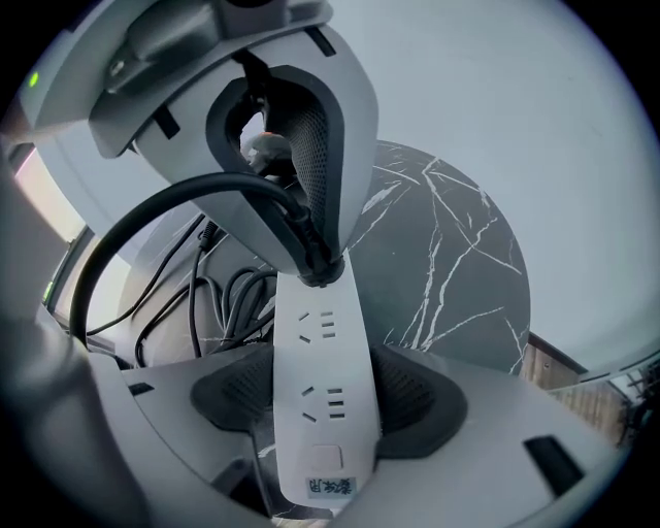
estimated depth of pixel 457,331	9.6 centimeters
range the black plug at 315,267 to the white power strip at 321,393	6.8 centimeters
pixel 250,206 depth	5.4 centimeters
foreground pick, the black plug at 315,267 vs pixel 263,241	Pixel 263,241
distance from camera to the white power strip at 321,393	6.7 centimeters
